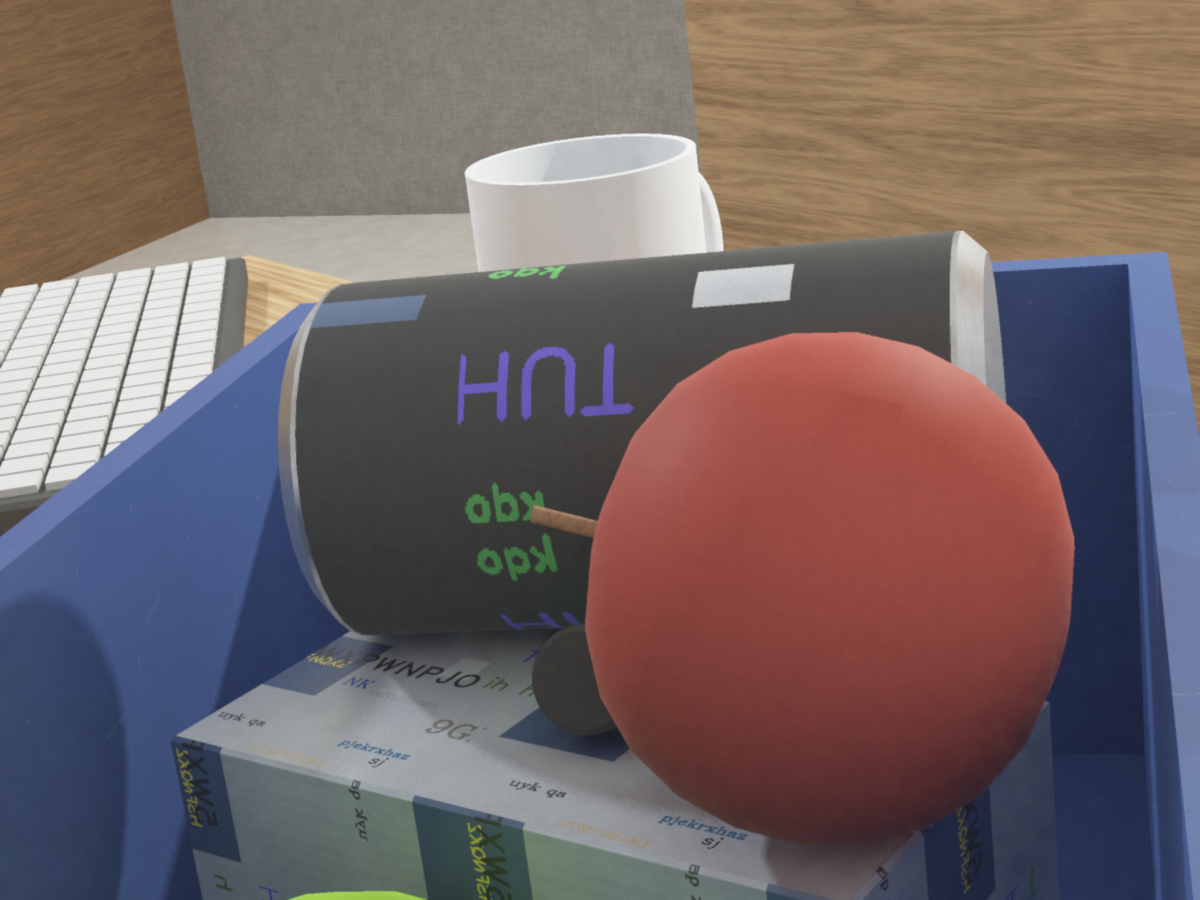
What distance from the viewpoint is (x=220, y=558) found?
41.7cm

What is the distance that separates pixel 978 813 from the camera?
31.0cm

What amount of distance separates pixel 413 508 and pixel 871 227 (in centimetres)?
87.9

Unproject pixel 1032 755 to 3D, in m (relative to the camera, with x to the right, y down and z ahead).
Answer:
(0.069, 0.049, 0.325)

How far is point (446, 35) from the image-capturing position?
453.1 centimetres

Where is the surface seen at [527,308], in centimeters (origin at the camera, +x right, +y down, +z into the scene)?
(-1.2, -2.4, 34.9)

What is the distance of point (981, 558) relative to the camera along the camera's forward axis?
0.258 meters

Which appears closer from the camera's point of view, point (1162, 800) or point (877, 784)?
point (877, 784)

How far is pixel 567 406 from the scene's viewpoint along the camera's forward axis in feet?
1.107

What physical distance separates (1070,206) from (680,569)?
0.847 metres

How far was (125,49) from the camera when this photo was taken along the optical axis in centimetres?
466.7

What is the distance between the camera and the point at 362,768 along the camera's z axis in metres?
0.333

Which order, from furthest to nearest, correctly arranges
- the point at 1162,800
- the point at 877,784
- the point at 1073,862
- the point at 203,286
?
the point at 203,286 > the point at 1073,862 > the point at 1162,800 > the point at 877,784

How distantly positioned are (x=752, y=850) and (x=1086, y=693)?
0.195 meters

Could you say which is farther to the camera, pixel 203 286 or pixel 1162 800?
pixel 203 286

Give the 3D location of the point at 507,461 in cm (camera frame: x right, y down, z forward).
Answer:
(-1.5, 0.2, 34.0)

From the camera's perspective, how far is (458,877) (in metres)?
0.322

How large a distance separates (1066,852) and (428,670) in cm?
15.4

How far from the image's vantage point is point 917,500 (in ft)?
0.843

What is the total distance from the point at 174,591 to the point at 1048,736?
0.170 metres

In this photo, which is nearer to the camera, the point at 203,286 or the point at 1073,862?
the point at 1073,862

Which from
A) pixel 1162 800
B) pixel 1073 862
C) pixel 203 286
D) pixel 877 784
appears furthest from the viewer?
pixel 203 286

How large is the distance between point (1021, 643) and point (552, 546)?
10.2cm
